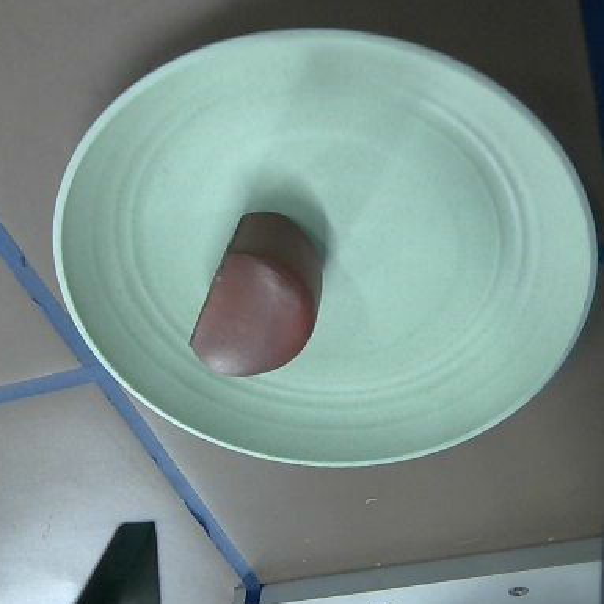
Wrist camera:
Operator: How far left/right, up/down and in/out from the fingertips is the pale green plate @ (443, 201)? Tell me briefly.
Robot: Go 0.033 m right, 0.073 m up and 0.116 m forward.
